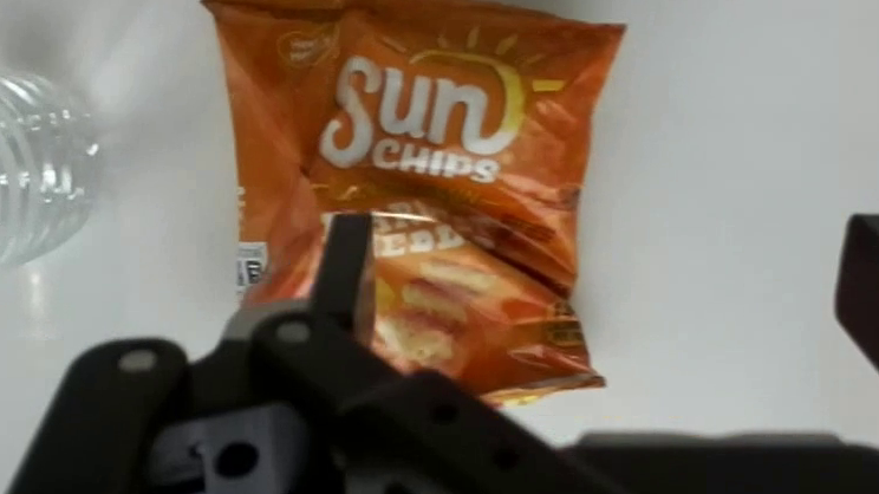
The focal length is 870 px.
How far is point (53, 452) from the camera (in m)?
0.092
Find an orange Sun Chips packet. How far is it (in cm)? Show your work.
Location: (420, 184)
Opposite edges: (238, 183), (579, 203)
Span in pixels = sqrt((579 - 238)^2 + (203 - 183)^2) = 342 px
Real span ≈ 11.0 cm
Distance = focal length * real span / span in pixels = 870 * 11.0 / 342 = 28.0 cm
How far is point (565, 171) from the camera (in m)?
0.269
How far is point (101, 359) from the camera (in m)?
0.106
